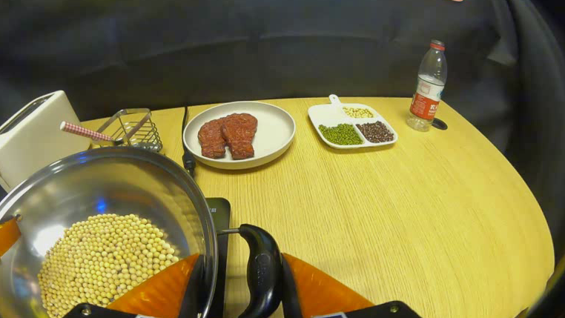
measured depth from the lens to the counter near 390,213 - 305 millimeters
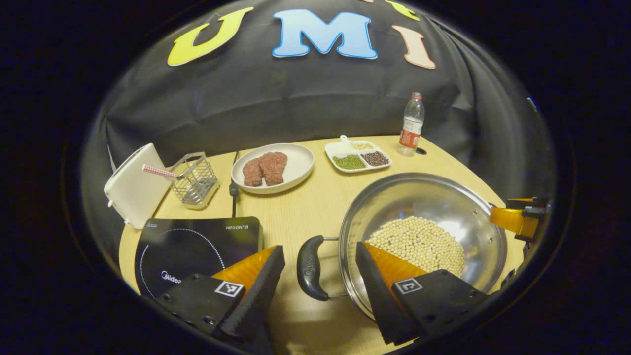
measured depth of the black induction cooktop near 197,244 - 168 millimeters
